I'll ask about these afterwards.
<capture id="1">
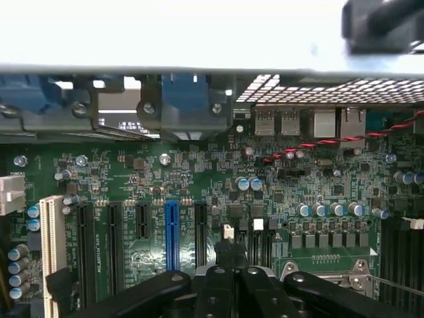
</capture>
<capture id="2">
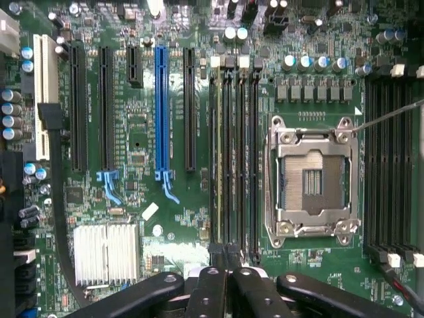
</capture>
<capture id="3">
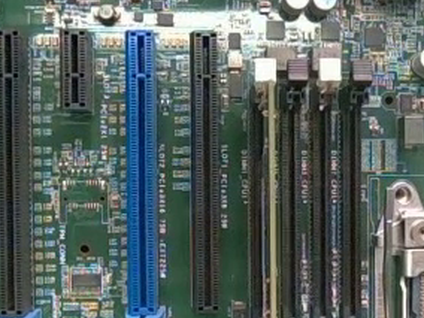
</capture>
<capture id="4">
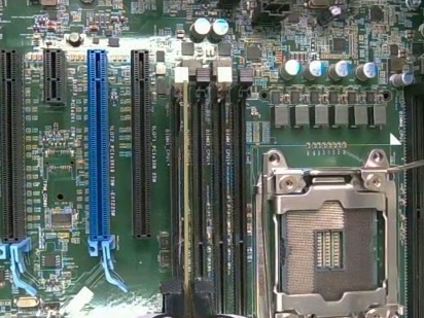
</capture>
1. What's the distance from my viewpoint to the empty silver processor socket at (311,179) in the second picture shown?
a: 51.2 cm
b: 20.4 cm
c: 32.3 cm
b: 20.4 cm
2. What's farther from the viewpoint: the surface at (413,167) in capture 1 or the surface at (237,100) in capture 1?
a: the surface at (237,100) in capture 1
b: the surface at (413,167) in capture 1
b: the surface at (413,167) in capture 1
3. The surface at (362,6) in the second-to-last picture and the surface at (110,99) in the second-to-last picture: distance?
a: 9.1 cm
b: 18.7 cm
a: 9.1 cm
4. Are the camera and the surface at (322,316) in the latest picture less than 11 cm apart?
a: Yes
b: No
b: No
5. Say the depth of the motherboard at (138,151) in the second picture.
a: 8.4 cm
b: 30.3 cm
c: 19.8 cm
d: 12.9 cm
c: 19.8 cm
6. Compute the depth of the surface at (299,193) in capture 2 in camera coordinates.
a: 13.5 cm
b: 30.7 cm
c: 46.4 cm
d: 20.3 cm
d: 20.3 cm
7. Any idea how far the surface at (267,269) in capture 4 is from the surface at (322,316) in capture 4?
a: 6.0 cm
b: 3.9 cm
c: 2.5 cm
b: 3.9 cm
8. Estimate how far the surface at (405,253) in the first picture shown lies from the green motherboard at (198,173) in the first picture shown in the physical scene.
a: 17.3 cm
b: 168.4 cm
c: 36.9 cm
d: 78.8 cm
a: 17.3 cm
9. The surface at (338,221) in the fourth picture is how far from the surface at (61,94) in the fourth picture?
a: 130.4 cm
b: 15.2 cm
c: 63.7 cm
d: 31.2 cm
b: 15.2 cm
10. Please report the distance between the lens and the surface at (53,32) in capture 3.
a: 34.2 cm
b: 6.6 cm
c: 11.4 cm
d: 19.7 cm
d: 19.7 cm
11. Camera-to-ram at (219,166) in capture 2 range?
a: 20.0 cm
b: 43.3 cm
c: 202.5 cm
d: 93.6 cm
a: 20.0 cm
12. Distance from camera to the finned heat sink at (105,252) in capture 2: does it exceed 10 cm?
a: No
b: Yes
b: Yes
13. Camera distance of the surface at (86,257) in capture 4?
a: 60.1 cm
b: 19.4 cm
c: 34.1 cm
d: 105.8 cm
b: 19.4 cm
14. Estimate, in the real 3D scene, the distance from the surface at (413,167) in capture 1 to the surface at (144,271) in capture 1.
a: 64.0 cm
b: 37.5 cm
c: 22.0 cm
c: 22.0 cm
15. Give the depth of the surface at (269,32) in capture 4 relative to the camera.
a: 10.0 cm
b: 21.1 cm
b: 21.1 cm
